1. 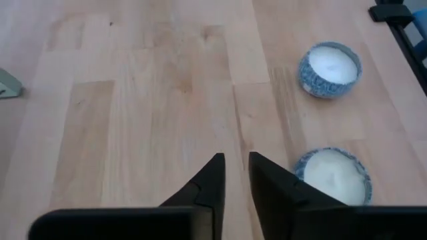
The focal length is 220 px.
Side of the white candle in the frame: right.
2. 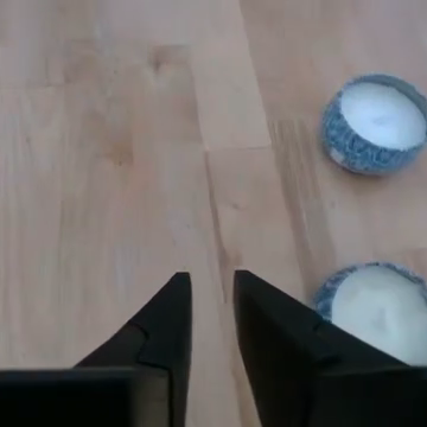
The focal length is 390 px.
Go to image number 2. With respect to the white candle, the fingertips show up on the left side of the frame.
